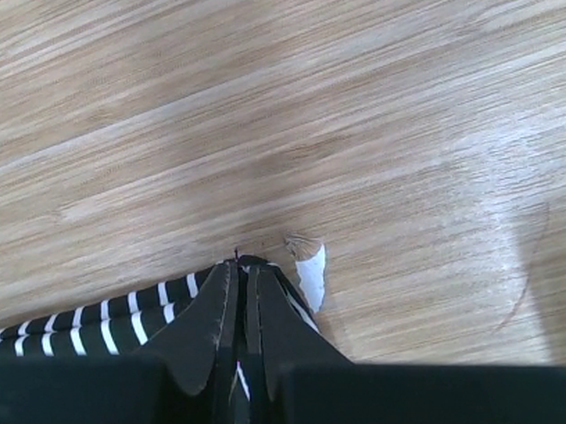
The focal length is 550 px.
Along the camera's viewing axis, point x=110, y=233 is 16 centimetres out.
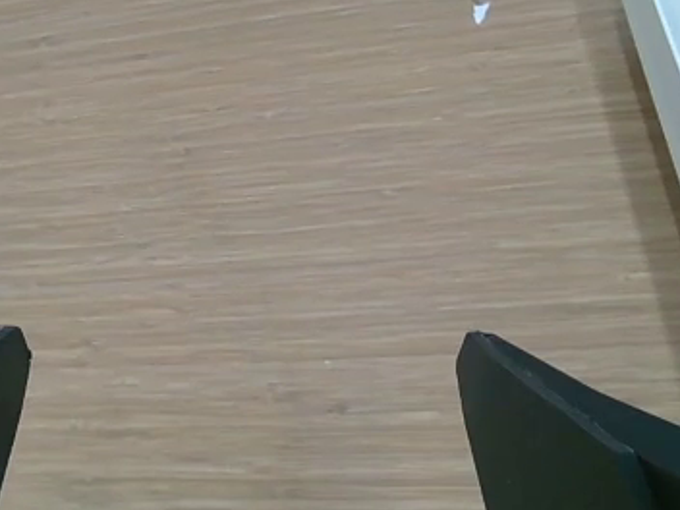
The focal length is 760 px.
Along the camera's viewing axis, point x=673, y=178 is 40 centimetres out.
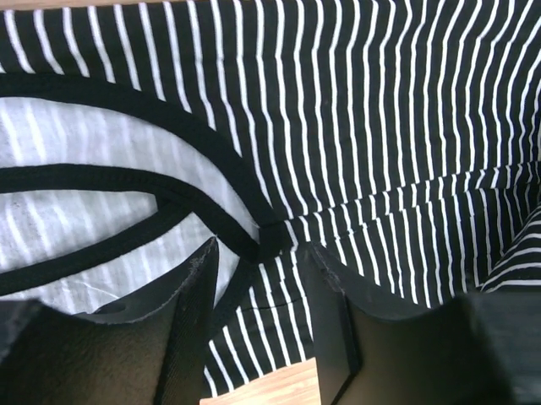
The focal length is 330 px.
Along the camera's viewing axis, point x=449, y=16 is 18 centimetres out.
